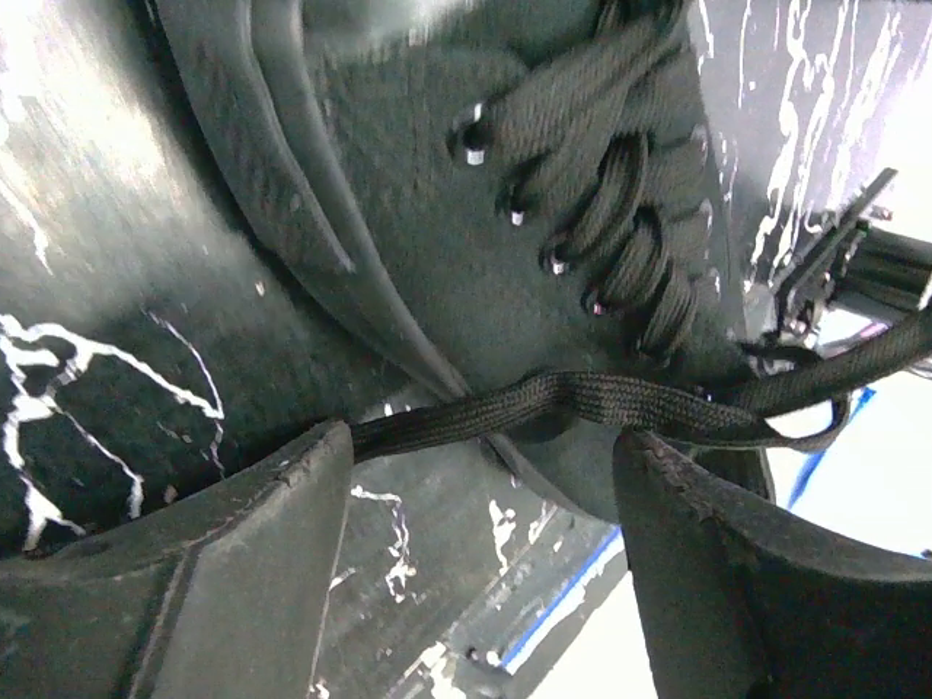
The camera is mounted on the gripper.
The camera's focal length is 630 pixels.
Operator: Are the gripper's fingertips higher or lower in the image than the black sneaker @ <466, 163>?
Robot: lower
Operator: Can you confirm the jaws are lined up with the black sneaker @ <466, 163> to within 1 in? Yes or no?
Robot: no
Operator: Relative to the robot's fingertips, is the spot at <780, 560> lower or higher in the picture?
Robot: lower
